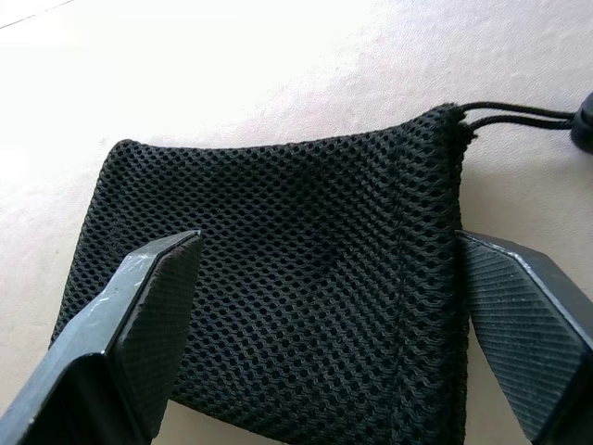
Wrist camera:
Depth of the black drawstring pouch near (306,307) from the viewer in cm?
11.3 cm
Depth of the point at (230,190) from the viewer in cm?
14.0 cm
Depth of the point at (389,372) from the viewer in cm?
9.1 cm
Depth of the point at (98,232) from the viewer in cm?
14.6 cm
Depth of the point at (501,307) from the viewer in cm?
7.5 cm
